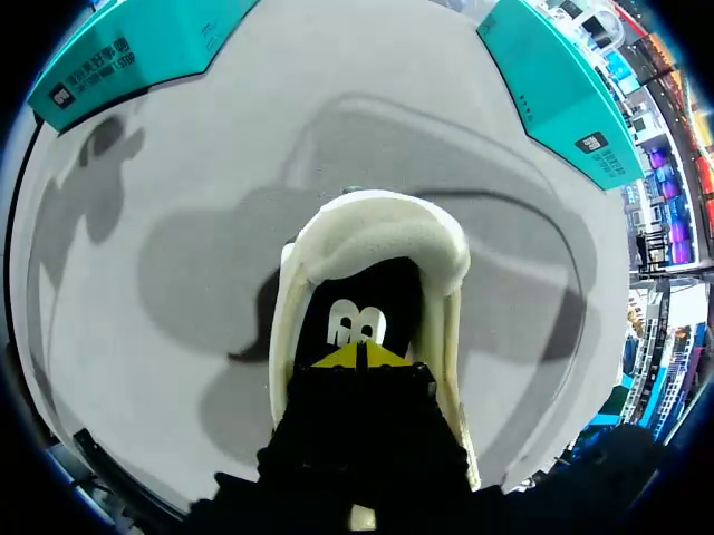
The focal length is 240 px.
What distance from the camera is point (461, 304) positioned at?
19.2 cm

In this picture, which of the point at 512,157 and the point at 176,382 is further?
the point at 512,157

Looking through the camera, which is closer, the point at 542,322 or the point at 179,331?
the point at 179,331

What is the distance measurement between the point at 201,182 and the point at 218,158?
0.023 m

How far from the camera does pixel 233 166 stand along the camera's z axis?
0.517 feet

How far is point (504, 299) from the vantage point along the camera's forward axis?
8.03 inches

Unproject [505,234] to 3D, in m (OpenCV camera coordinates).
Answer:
(0.148, -0.023, 0.211)

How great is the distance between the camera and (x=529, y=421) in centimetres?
20.7

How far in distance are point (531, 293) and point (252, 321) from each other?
27.6 centimetres

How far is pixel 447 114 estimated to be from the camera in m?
0.209

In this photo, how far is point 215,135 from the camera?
15.5cm

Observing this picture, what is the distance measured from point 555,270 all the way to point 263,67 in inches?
16.23

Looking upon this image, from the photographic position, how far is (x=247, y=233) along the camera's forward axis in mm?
157

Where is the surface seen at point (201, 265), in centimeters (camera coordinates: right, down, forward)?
(-11.9, 0.6, 14.7)

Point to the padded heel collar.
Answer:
(379, 239)

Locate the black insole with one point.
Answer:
(374,292)

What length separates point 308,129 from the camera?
0.173m

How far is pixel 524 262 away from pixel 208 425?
0.349 m

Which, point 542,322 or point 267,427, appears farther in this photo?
point 542,322
